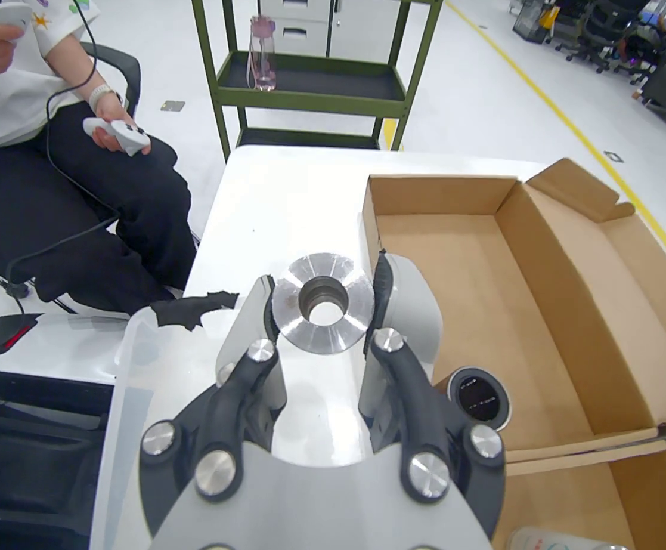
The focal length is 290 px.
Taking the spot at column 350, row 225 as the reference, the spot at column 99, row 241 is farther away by 7 cm.
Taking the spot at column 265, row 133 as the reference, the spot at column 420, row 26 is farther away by 140 cm.
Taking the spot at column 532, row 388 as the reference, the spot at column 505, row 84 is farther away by 177 cm.
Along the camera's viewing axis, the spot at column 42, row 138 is 51 cm out.
